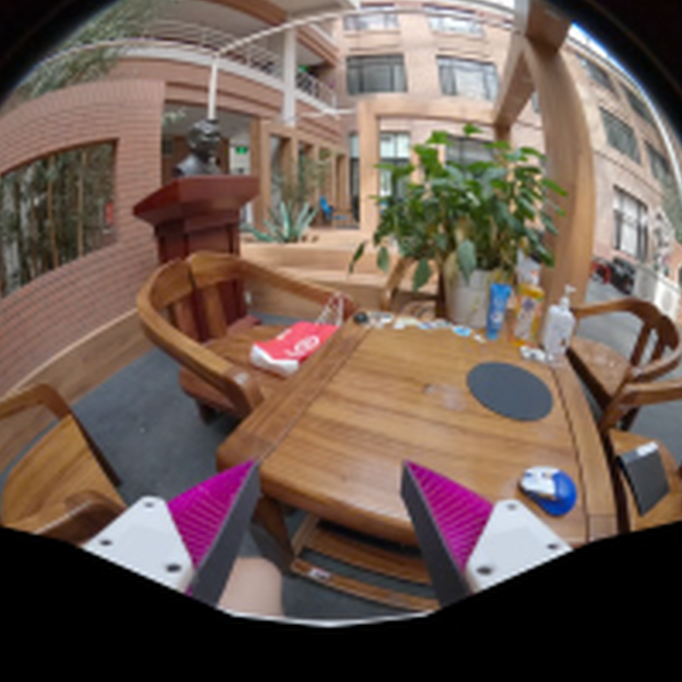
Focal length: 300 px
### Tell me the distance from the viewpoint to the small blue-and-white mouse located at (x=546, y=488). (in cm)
30.4 cm

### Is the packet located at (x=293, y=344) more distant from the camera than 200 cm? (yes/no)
no

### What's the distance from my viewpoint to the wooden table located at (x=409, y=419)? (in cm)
50.0 cm

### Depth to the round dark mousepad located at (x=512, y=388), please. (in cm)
56.8 cm

